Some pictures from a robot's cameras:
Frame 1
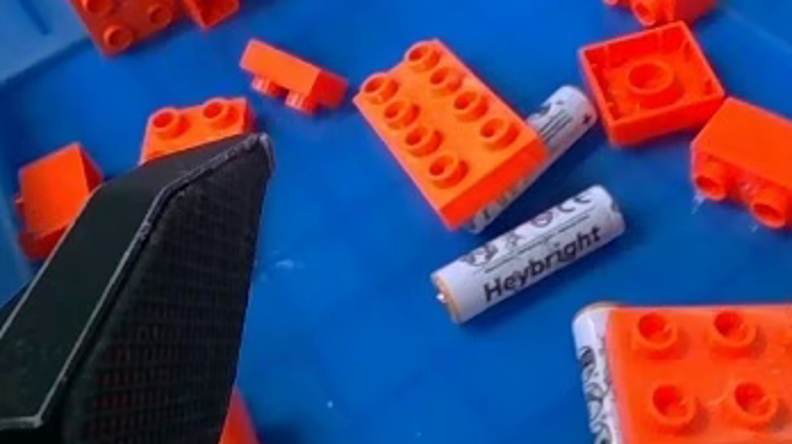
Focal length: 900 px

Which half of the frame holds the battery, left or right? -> Right
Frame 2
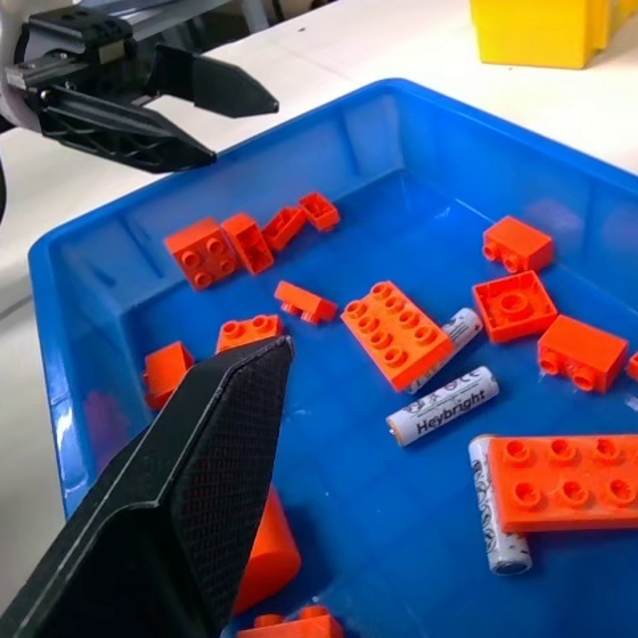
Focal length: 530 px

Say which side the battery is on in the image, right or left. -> Right
